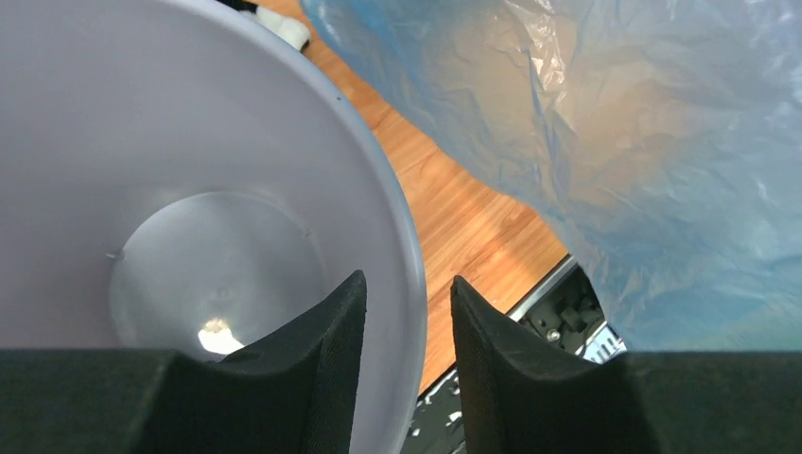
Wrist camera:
how far forward must the claw go to be level with the round light-grey plastic trash bin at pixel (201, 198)
I'd say 0.190m.
Side offset from my fingertips to the round light-grey plastic trash bin?
My estimate is 0.202m to the left.
